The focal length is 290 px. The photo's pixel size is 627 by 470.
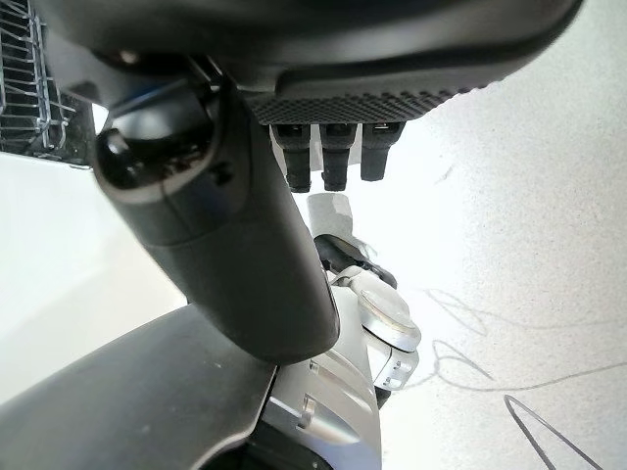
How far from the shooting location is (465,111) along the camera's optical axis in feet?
2.117

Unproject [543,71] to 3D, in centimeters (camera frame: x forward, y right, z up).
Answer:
(61.9, 48.6, 36.5)

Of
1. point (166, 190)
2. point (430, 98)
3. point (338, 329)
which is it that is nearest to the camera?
point (166, 190)

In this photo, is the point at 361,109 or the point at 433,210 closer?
the point at 361,109

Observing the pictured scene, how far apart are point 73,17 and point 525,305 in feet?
2.605

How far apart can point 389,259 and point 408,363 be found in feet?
1.309

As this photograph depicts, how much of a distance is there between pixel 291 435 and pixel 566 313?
760 mm

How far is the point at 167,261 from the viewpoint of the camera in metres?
0.062

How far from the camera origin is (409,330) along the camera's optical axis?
0.308m

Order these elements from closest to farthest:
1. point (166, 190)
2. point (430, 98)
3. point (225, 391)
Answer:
1. point (166, 190)
2. point (430, 98)
3. point (225, 391)

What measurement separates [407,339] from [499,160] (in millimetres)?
531

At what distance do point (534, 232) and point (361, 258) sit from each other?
0.369 metres

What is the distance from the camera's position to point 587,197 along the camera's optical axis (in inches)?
24.15

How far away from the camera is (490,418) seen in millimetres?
666

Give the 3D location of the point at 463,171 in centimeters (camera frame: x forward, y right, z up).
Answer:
(64.9, 33.2, 16.1)

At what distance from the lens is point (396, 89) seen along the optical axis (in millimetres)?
63

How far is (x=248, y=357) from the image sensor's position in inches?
4.69

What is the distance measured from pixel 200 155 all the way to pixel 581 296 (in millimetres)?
827

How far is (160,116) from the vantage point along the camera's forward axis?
4.9cm

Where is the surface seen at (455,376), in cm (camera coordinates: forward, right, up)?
(67.5, 32.5, -29.9)

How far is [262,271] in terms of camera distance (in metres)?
0.071

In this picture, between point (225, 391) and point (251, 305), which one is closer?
point (251, 305)

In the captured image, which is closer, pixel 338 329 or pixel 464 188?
pixel 338 329
